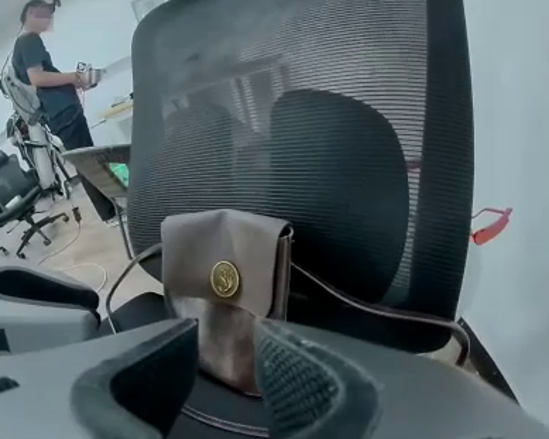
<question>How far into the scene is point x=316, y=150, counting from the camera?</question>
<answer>0.205m</answer>
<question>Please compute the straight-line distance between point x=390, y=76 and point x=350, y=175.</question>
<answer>0.104m</answer>
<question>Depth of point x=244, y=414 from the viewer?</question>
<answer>0.198m</answer>
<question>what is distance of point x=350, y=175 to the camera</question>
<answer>0.196m</answer>
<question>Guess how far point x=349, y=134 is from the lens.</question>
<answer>0.193m</answer>
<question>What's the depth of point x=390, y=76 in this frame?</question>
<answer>0.176m</answer>
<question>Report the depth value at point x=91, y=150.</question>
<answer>0.480m</answer>
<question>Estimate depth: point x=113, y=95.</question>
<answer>2.153m</answer>
